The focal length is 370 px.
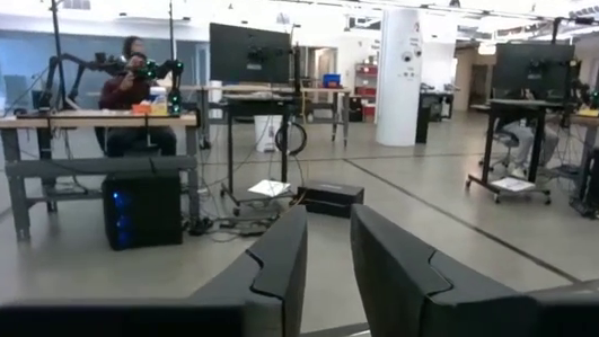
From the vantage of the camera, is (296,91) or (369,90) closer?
(296,91)

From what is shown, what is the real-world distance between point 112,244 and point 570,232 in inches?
134.97

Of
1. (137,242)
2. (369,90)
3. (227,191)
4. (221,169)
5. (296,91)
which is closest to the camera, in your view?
(137,242)

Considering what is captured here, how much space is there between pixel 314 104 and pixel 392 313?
250.69 inches

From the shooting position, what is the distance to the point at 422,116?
20.096 ft

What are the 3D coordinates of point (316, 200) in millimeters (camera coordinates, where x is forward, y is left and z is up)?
(3218, -147, -273)

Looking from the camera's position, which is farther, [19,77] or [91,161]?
[19,77]

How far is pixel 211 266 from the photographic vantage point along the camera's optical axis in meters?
2.23

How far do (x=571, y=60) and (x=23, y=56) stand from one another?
6776 mm

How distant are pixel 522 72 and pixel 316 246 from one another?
2662mm

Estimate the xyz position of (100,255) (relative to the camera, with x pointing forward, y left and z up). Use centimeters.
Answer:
(233.8, 126.4, -55.3)

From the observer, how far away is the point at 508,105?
3.49m

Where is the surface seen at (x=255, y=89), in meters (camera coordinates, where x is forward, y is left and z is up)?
(2.971, 0.355, 0.639)

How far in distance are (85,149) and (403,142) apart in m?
4.55

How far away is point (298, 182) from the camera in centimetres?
354.1

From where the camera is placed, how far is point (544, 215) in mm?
3260

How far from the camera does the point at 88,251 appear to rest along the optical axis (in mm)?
2368

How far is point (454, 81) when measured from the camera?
6.42m

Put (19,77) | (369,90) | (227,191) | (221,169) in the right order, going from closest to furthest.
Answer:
(227,191) < (221,169) < (19,77) < (369,90)

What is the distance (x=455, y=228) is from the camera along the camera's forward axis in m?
2.95

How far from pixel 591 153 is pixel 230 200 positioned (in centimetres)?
347.3

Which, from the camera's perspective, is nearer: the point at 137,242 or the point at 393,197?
the point at 137,242

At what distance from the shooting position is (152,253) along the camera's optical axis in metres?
2.39
